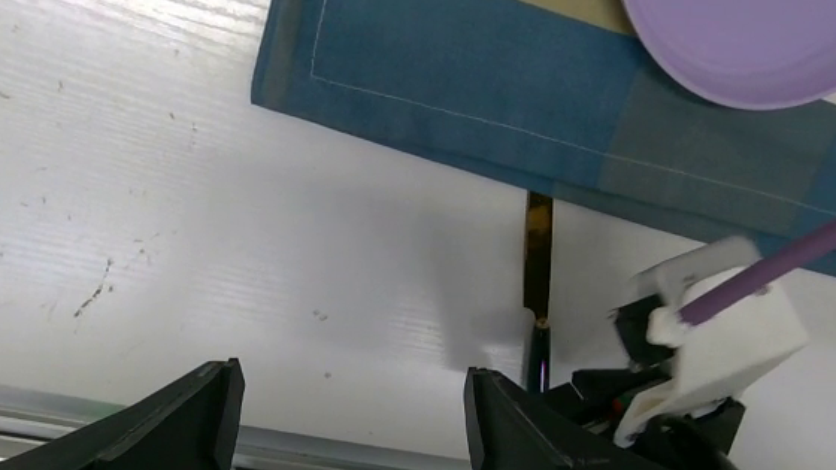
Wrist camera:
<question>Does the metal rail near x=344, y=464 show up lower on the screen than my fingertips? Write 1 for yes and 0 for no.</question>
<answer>1</answer>
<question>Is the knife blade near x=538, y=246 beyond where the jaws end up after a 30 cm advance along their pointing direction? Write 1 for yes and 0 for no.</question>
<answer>0</answer>
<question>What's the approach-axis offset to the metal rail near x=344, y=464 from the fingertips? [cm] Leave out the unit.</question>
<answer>8.7</answer>
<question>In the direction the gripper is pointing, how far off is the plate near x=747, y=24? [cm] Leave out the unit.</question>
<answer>23.2</answer>
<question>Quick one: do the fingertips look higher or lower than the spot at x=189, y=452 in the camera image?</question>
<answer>higher</answer>
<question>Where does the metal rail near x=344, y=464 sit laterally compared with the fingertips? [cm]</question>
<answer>left: 1.4</answer>
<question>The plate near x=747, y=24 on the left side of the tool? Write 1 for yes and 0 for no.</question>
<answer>0</answer>
